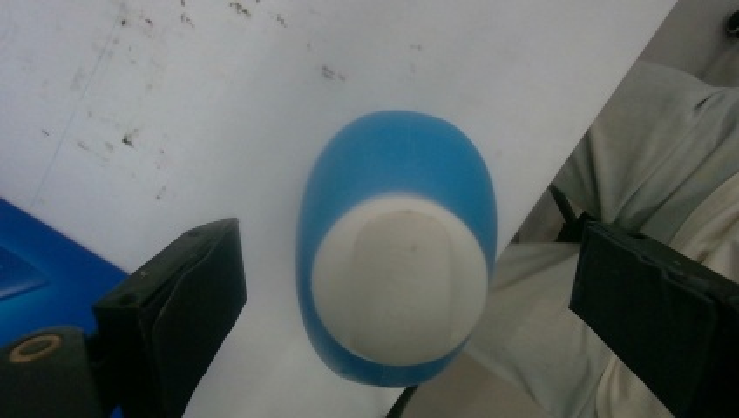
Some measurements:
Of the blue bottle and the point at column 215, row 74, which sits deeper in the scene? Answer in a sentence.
It's the point at column 215, row 74.
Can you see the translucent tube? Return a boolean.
False
